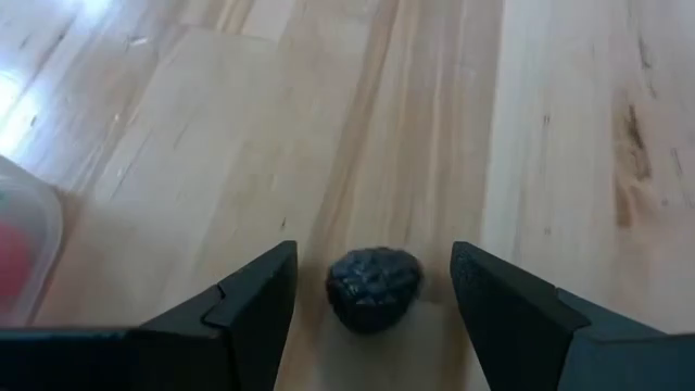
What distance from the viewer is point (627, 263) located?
10.4 cm

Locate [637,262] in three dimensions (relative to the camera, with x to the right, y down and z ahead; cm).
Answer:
(8.7, 1.9, 10.5)

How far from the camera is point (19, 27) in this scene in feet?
0.440

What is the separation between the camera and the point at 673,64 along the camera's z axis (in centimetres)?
13.1

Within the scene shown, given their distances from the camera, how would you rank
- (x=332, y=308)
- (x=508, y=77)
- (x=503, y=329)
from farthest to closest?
(x=508, y=77) → (x=332, y=308) → (x=503, y=329)

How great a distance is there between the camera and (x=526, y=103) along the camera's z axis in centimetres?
12.3

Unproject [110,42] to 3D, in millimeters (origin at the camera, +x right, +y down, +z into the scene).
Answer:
(-91, -59, 132)

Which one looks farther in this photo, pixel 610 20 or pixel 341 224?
pixel 610 20

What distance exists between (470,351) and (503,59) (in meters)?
0.103

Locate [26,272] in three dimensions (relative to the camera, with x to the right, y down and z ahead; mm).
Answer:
(-97, 22, 104)

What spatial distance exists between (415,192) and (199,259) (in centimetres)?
6.9

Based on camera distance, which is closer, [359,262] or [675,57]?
[359,262]

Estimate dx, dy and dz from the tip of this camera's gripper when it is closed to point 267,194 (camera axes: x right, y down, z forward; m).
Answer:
(-0.036, -0.020, 0.002)

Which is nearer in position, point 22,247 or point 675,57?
point 22,247

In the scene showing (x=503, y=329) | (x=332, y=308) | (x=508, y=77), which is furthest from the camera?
(x=508, y=77)

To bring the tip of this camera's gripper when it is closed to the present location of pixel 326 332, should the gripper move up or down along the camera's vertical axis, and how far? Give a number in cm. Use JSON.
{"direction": "down", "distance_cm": 1.9}

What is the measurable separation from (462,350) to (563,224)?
50 millimetres

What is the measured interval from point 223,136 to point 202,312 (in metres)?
0.072

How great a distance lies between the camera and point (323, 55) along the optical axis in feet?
0.425

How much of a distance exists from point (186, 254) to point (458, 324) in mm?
83

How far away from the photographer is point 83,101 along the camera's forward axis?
0.123m

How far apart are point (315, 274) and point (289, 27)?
0.308ft

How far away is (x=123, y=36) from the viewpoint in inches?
5.23

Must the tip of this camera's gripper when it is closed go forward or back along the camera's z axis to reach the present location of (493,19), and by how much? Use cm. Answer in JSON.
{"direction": "forward", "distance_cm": 2.7}

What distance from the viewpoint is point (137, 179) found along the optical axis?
4.45 inches

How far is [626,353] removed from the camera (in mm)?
49

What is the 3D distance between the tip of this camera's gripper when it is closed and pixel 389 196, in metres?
0.020
